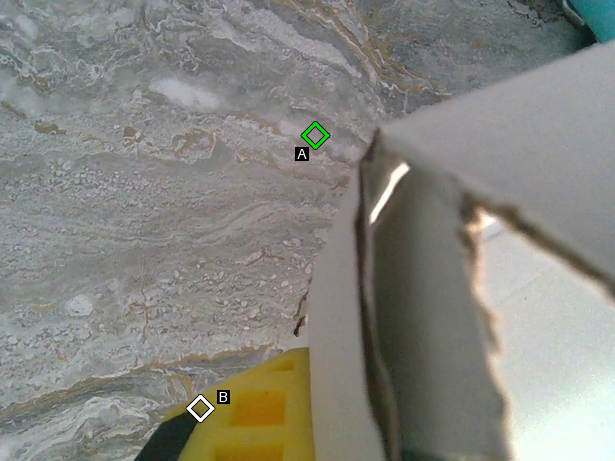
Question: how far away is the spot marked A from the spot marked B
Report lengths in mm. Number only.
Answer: 175

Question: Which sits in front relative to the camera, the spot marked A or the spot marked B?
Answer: spot marked B

